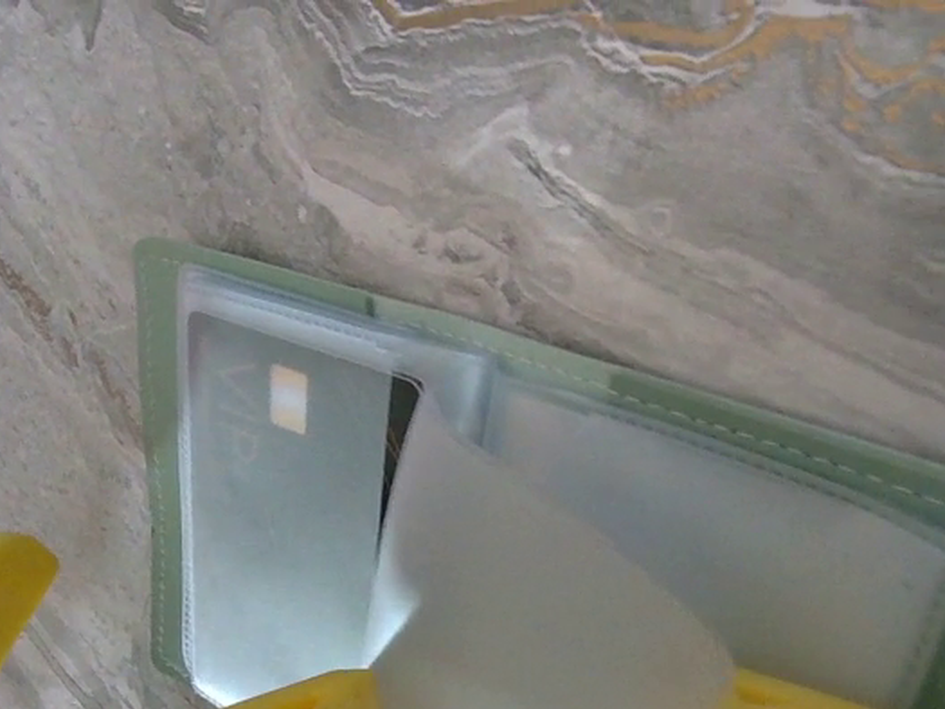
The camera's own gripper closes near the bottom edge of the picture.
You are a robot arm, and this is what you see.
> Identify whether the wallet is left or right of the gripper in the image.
Right
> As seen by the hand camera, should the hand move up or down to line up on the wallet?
Up
